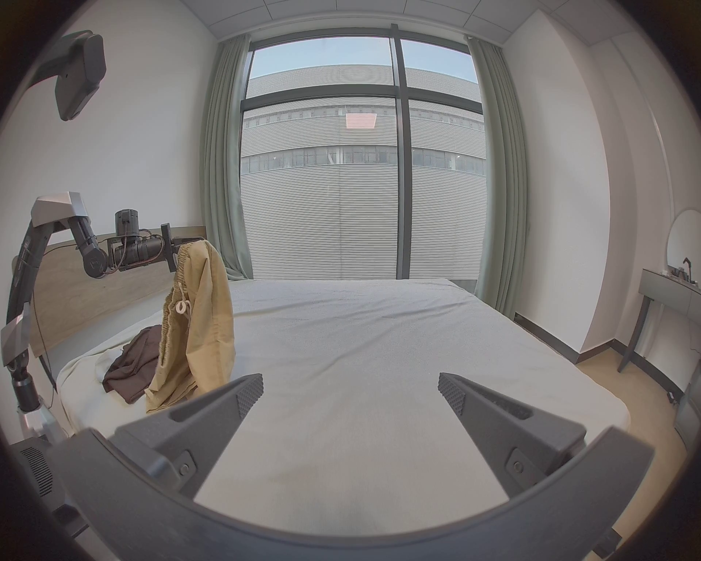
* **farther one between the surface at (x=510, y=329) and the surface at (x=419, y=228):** the surface at (x=419, y=228)
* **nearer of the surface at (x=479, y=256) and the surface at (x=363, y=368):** the surface at (x=363, y=368)
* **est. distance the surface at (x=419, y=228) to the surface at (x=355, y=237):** 53 centimetres
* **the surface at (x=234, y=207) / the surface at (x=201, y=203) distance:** 33 centimetres
